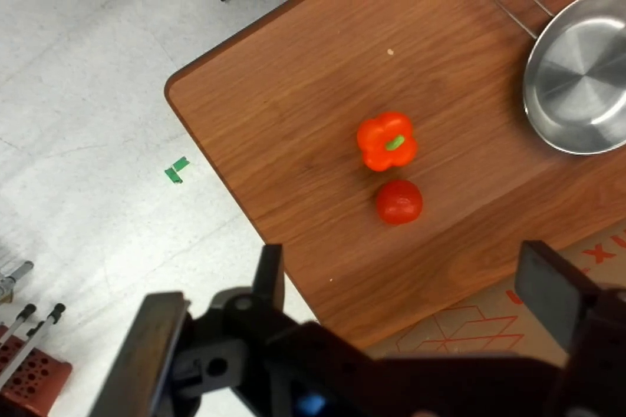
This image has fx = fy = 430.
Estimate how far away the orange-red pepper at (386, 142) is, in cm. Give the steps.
True size: about 4.2 cm
Endpoints: (379, 115), (393, 166)
Size in the image = sqrt((393 - 379)^2 + (166 - 115)^2) = 53 px
Distance from the camera = focal length * true size / size in the image = 430 * 4.2 / 53 = 34.1 cm
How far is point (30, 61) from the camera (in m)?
1.006
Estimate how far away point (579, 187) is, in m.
0.427
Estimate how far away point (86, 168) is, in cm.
110.4
